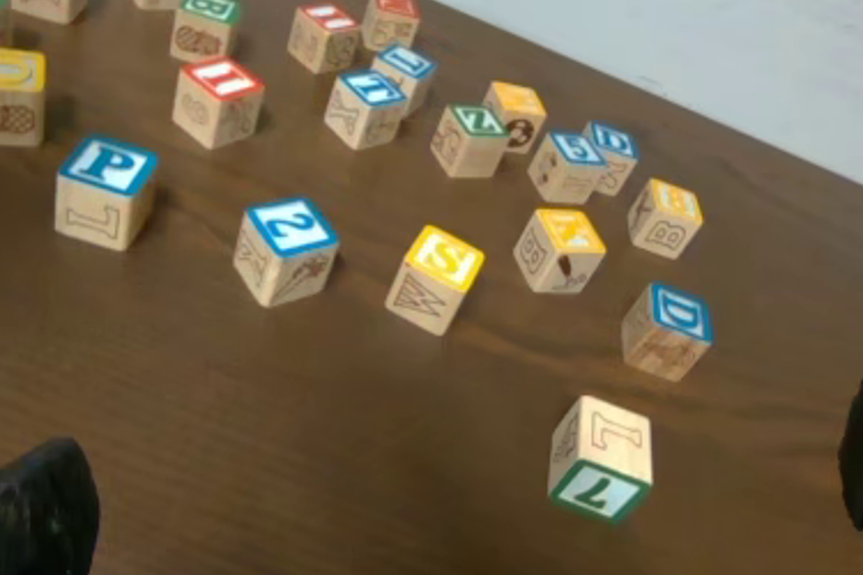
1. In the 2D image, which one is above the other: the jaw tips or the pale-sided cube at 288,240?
the pale-sided cube at 288,240
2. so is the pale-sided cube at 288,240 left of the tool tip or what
yes
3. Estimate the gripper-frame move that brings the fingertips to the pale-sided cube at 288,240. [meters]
left by 0.067 m / down by 0.061 m / forward by 0.194 m
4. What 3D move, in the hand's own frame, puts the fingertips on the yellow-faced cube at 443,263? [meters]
left by 0.006 m / down by 0.079 m / forward by 0.210 m
